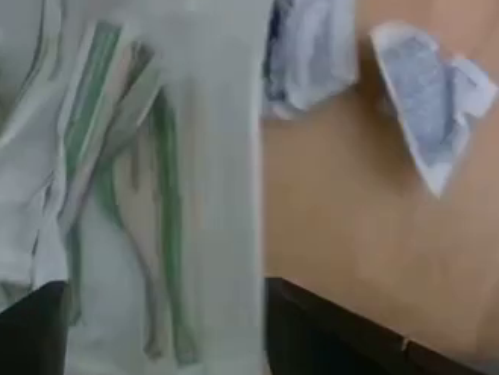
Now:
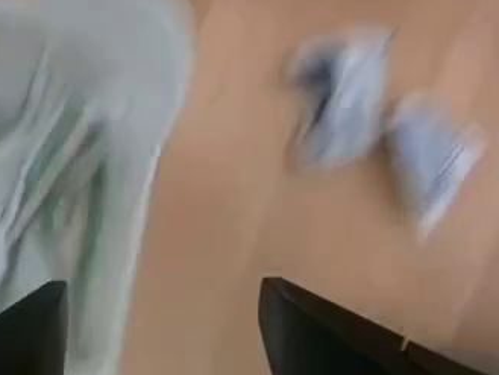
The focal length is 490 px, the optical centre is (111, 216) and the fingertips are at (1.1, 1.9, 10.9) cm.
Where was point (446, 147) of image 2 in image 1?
[451, 84]
